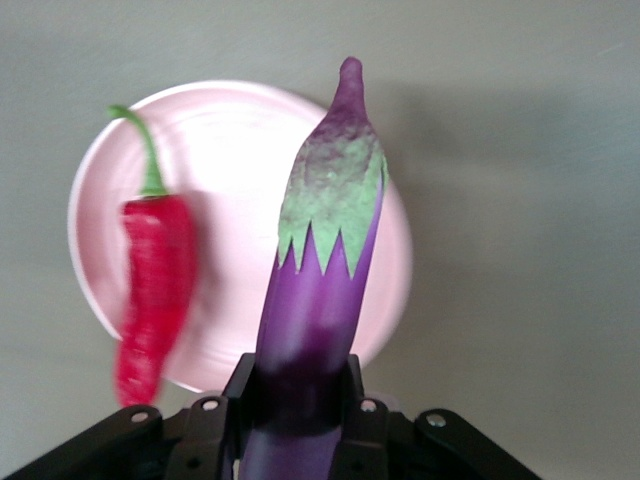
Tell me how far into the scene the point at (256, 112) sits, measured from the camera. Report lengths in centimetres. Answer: 20.8 cm from the camera.
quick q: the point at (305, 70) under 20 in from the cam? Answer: Yes
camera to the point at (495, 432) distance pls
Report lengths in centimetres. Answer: It's 27.4 cm away.
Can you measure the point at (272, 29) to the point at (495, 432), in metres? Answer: I'd say 0.299 m.
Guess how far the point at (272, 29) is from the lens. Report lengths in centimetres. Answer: The camera is 20.7 cm from the point at (272, 29).
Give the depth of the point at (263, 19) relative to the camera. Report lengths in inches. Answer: I'd estimate 8.1 in.
